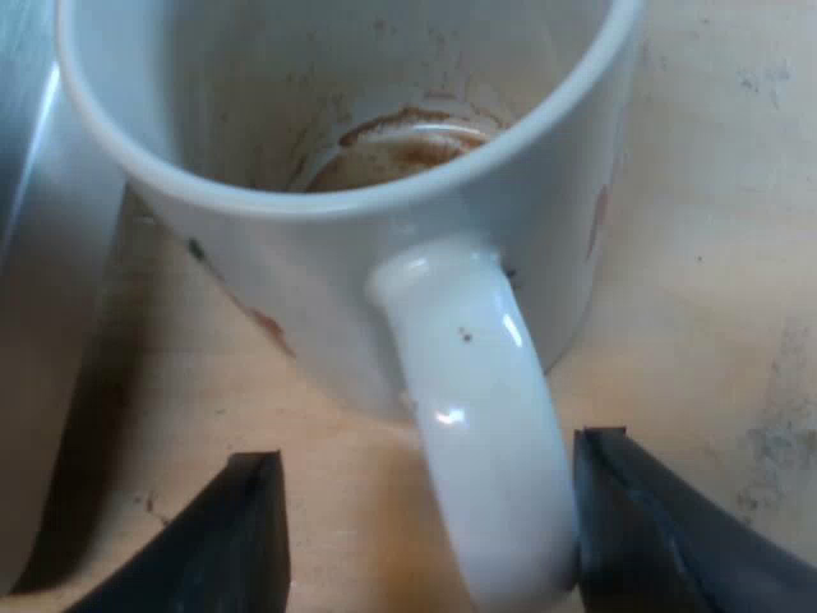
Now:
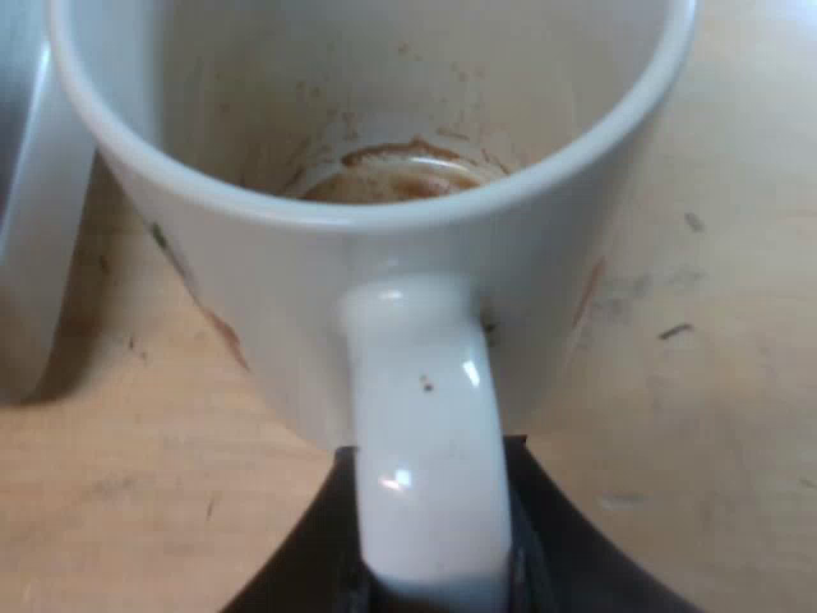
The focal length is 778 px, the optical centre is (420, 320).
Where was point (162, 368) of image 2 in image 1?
hidden
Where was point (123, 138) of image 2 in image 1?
moved
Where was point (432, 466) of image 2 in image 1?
moved
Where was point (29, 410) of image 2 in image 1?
[22, 597]
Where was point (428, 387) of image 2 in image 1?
moved
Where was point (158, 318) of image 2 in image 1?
[185, 468]
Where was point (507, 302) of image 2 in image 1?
moved
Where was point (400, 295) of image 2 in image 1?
moved
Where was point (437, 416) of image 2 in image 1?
moved
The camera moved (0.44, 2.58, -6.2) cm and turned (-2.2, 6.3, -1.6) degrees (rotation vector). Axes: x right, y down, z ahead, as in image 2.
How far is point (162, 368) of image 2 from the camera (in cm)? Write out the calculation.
Same point in image 1: hidden, so can't triangulate
Estimated depth ≈ 22.9 cm
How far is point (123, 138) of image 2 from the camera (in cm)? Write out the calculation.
Same point in image 1: it moved, so can't triangulate
Estimated depth ≈ 8.8 cm
